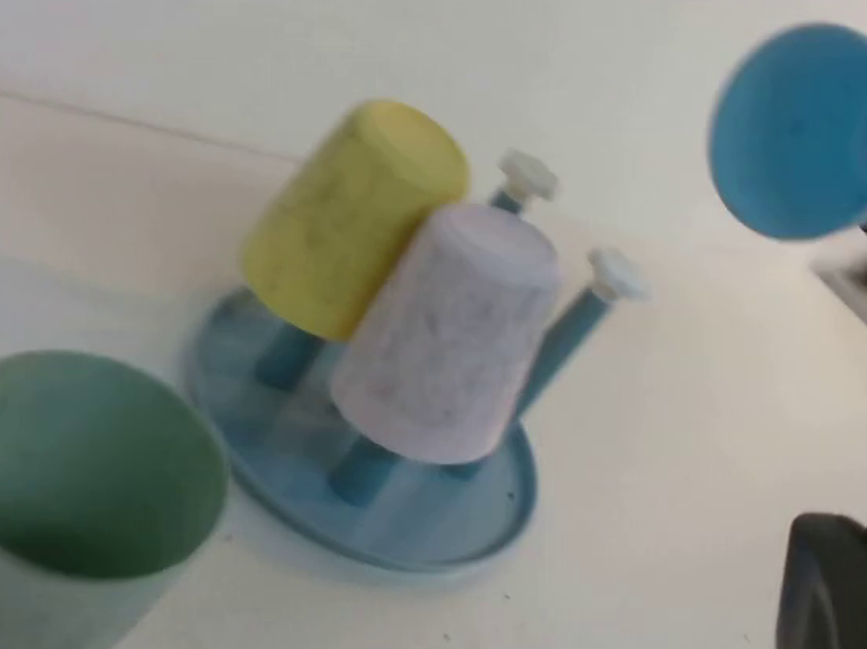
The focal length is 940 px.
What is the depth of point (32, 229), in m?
0.457
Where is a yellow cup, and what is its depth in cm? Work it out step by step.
Location: (330, 236)
Opposite edges: (275, 313), (431, 120)
Apparent size = √((431 − 275)² + (313 − 120)²) = 248 px
Actual size ≈ 10.8 cm
Depth = focal length × actual size / apparent size = 940 × 10.8 / 248 = 40.9 cm
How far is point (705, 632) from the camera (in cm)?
50.2
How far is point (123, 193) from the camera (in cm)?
51.6
